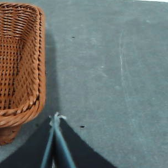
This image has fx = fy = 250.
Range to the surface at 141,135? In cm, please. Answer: 29.8 cm.
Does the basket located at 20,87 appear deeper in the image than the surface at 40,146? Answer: Yes.
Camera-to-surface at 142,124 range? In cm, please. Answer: 31.3 cm.
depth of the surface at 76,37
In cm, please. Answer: 48.5 cm.
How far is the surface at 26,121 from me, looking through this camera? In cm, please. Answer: 20.8 cm.
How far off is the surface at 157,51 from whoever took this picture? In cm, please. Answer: 48.0 cm.
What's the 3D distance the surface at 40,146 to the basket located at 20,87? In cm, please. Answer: 20.7 cm.
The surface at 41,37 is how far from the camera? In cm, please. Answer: 32.0 cm.
